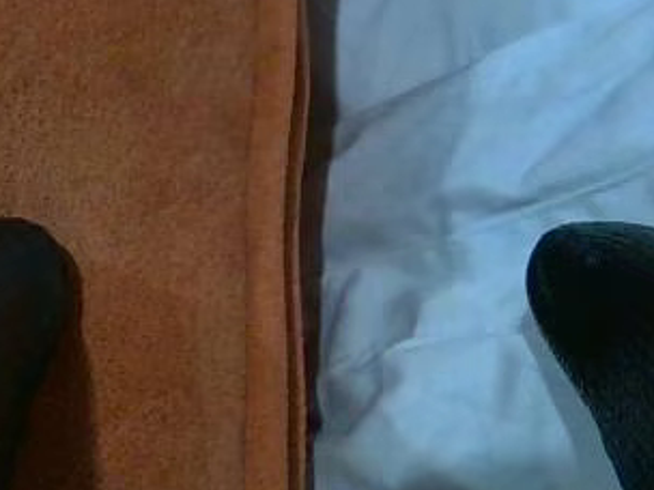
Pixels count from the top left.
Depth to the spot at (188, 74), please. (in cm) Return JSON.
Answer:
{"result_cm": 12.5}
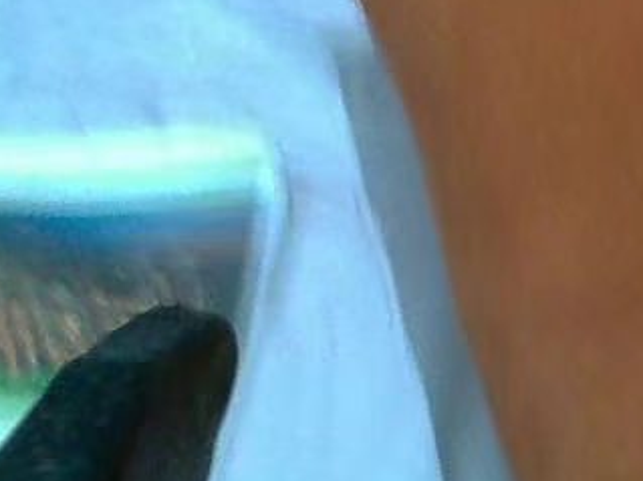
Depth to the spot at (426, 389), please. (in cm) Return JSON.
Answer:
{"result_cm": 23.9}
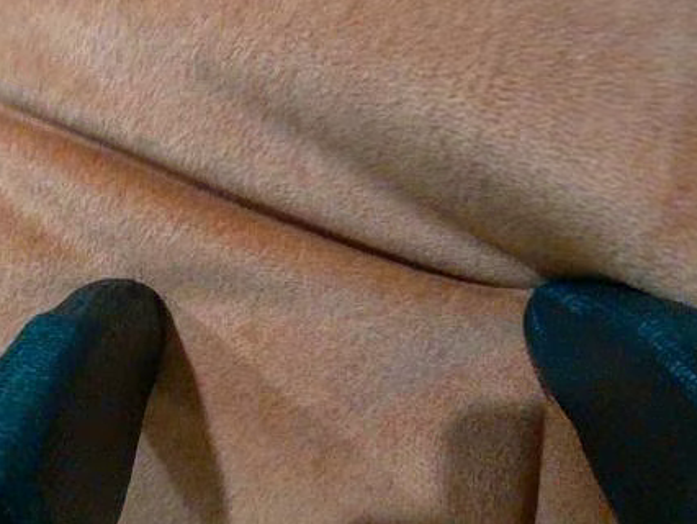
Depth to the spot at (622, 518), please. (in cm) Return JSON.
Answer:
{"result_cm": 8.5}
